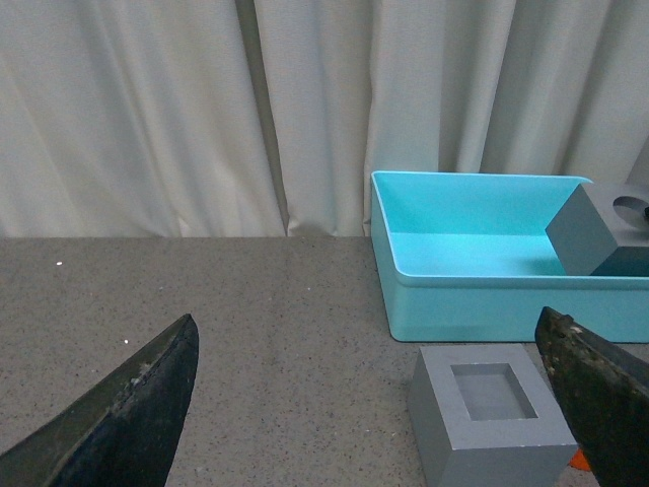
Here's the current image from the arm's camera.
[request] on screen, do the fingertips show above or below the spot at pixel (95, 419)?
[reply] Above
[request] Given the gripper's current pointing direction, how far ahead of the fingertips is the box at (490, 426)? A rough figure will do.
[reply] ~10cm
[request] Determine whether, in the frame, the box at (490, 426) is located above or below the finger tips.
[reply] Below
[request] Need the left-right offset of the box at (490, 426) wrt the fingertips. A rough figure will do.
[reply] Right: 11cm
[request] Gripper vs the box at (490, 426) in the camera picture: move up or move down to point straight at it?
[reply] Down
